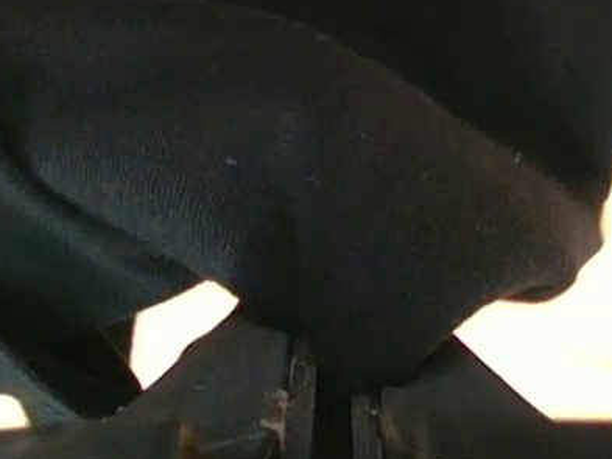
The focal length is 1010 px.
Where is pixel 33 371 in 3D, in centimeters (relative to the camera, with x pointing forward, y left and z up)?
(14.6, 3.8, -2.0)

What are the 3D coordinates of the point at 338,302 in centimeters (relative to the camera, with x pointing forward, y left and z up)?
(11.2, -0.4, -0.8)

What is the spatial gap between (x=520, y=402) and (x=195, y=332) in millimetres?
178

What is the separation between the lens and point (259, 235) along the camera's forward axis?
11.3 centimetres

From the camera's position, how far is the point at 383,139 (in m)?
0.12

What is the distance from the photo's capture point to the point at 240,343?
0.337 feet

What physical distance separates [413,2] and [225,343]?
0.11 metres

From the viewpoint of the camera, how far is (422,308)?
109mm

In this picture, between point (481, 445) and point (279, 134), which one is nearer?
point (481, 445)

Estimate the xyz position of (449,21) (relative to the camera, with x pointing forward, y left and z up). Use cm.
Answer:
(19.2, -2.8, 4.1)

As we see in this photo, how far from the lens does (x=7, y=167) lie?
0.429 feet

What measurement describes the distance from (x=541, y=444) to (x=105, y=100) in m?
0.10

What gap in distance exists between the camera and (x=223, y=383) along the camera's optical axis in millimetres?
92

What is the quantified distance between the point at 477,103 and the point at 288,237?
10.1cm

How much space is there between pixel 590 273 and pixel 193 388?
0.16 m

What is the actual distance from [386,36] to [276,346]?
0.11 m

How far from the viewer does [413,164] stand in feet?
0.38

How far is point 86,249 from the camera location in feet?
0.44

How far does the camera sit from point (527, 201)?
0.408ft
